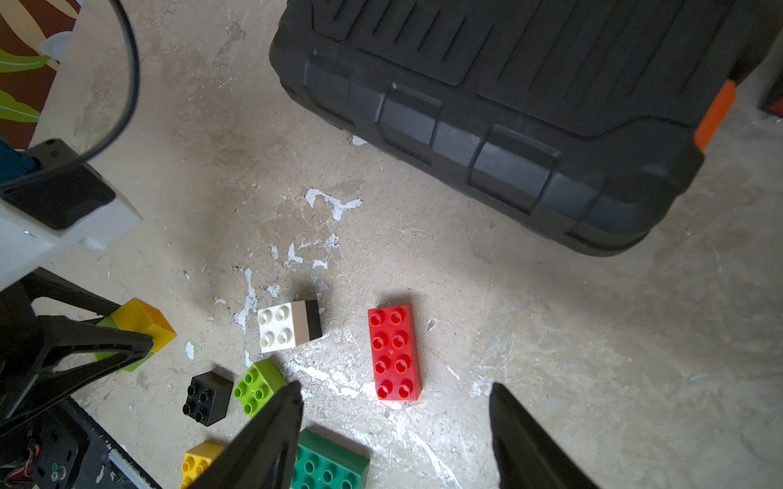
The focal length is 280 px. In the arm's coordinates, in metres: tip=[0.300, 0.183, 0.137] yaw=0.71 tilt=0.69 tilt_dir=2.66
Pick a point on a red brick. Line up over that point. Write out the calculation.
Red brick: at (394, 351)
Where the gripper would land: (439, 342)
Offset right in the image ≈ -0.031 m
Offset up in the image ≈ -0.006 m
Image right, in the arm's axes = (cos(yaw), sin(yaw)) = (cos(0.71), sin(0.71)) = (0.758, 0.652)
Image up, in the arm's axes = (-sin(yaw), cos(yaw)) = (-0.652, 0.758)
Move = offset right * image right + offset up * image up = -0.031 * (0.758, 0.652) + (-0.006) * (-0.652, 0.758) = (-0.020, -0.025) m
New position = tip + move = (0.300, 0.183) + (-0.020, -0.025) = (0.280, 0.158) m
Distance to move = sqrt((-0.020)^2 + (-0.025)^2) = 0.032 m
Lined up before moving (within 0.02 m)? 0.032 >= 0.02, so no
